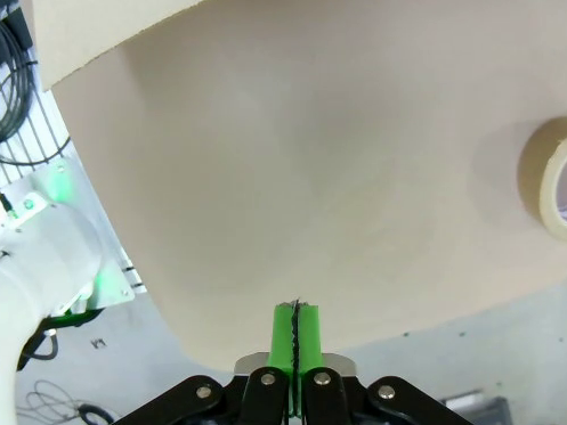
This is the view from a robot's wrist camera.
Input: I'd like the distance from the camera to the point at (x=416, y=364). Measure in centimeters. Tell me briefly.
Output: About 154.5 centimeters.
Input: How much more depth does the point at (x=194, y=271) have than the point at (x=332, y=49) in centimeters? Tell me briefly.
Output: 8.9 centimeters, approximately.
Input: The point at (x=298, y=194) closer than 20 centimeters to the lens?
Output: nope
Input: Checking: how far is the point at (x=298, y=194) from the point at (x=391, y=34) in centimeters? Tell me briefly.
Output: ~16.5 centimeters
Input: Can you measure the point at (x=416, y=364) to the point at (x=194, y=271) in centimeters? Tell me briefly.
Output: About 140.8 centimeters apart.
